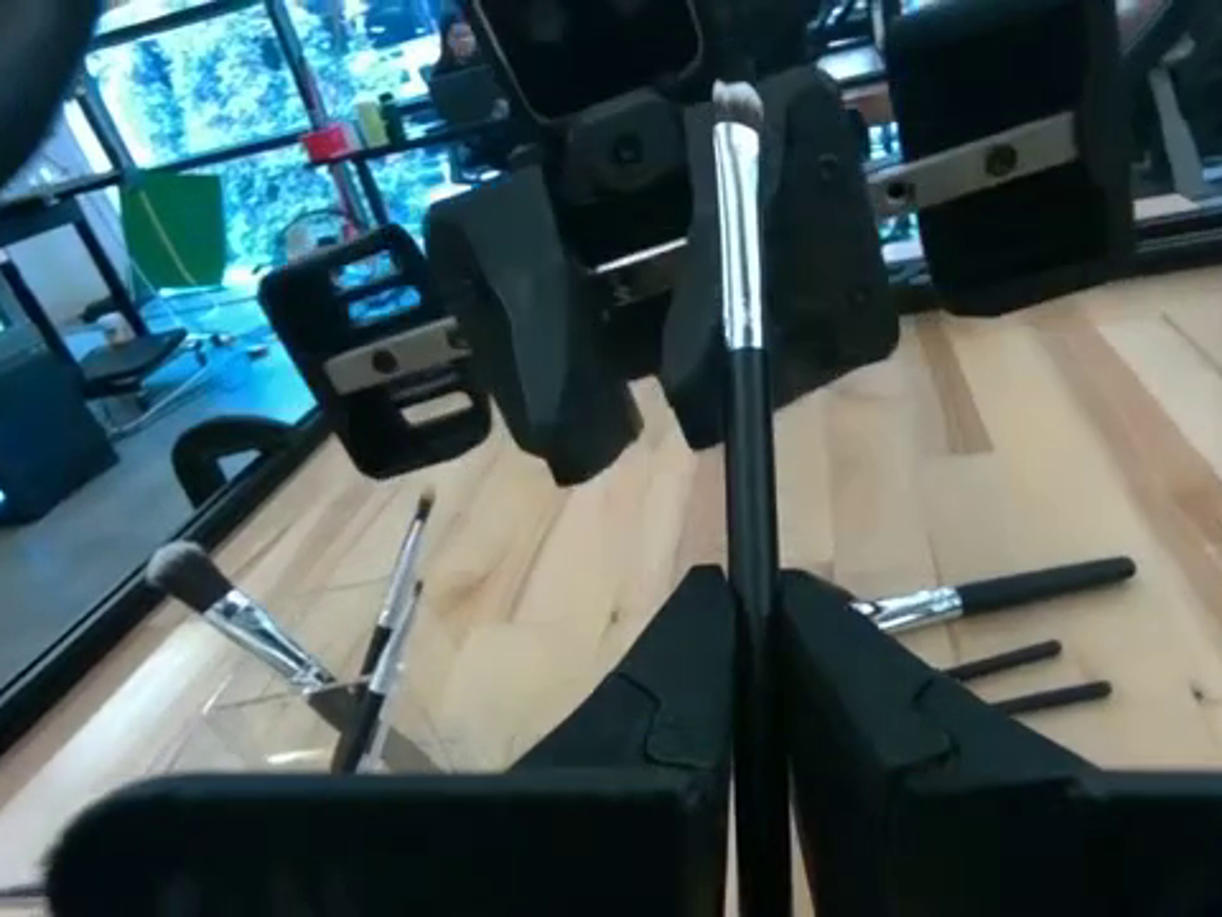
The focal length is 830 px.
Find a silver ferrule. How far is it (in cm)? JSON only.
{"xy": [235, 615], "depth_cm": 28.6}
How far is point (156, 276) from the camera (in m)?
4.205
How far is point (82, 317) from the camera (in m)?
3.848
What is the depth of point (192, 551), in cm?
28.6
